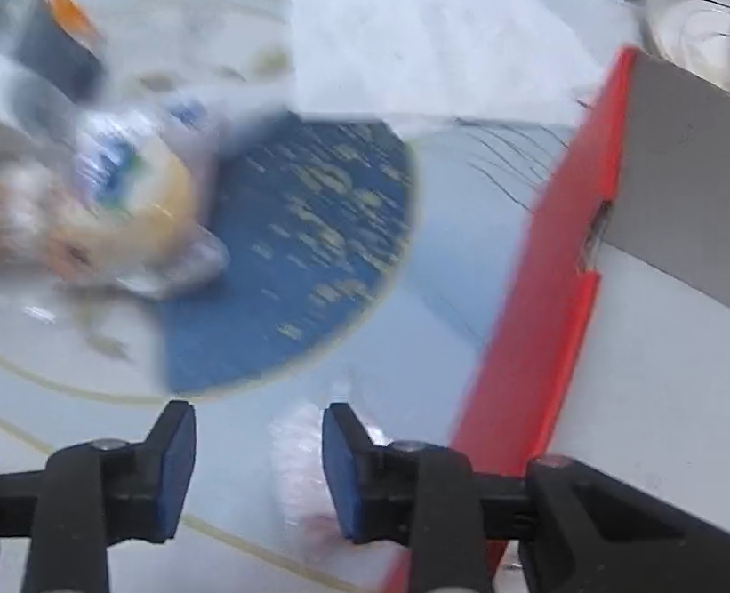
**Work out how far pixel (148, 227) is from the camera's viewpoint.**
23.8 cm

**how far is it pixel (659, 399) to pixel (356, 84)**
22.1 cm

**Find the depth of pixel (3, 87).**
25.9 cm

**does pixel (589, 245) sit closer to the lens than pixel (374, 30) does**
yes

